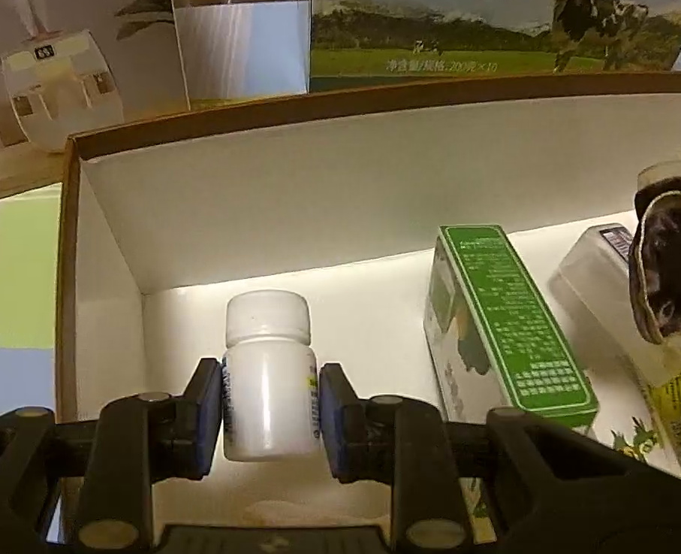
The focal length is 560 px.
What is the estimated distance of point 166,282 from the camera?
0.263 metres

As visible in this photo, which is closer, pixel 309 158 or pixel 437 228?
pixel 309 158

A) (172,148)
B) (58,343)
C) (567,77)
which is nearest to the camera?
(58,343)

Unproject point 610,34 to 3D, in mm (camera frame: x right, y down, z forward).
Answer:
(182, -153, 312)

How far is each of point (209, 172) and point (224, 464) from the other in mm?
127

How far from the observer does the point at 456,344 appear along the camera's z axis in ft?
0.705

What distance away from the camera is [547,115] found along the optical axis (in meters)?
0.221

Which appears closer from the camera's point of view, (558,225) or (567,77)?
(567,77)

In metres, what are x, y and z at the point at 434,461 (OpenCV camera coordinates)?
(0.015, 0.028, 0.082)

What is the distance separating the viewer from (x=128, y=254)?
23.4 centimetres

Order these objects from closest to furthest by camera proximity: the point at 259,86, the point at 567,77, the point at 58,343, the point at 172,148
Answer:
1. the point at 58,343
2. the point at 172,148
3. the point at 567,77
4. the point at 259,86

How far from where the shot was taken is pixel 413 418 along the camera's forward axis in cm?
9.8

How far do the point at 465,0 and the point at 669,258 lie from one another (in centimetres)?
19.7

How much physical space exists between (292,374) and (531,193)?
7.10 inches

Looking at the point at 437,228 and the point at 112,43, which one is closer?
the point at 112,43

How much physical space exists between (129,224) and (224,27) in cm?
23.0

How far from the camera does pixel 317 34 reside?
299mm

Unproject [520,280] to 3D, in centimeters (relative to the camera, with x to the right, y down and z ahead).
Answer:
(7.0, 0.2, 20.9)

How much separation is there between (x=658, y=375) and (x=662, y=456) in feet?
0.128

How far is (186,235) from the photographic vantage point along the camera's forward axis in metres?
0.234

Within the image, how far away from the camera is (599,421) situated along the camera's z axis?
228 mm

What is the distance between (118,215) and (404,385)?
0.149m

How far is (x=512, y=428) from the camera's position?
0.309ft
